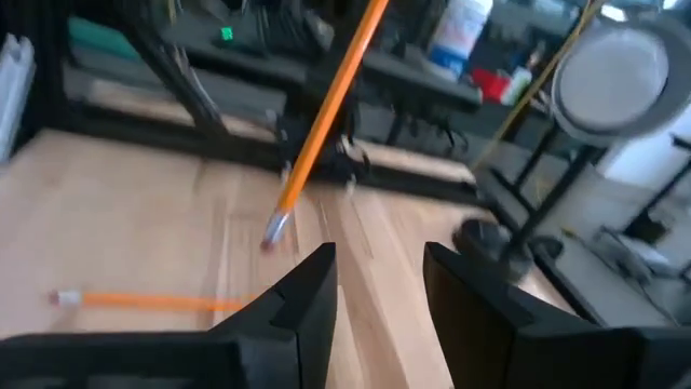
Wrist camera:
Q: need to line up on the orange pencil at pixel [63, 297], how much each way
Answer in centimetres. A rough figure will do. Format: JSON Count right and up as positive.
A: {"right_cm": -24, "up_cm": -12}
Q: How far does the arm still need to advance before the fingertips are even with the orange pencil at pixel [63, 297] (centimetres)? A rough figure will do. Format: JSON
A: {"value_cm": 13}
